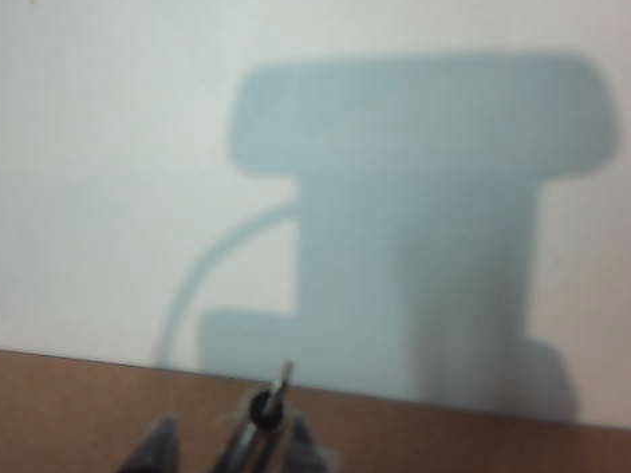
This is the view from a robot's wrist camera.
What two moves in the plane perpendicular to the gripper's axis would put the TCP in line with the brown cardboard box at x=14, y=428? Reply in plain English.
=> Move 2.5 inches left and 2.1 inches down.
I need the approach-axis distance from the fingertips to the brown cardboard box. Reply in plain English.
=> It's 1.7 inches.
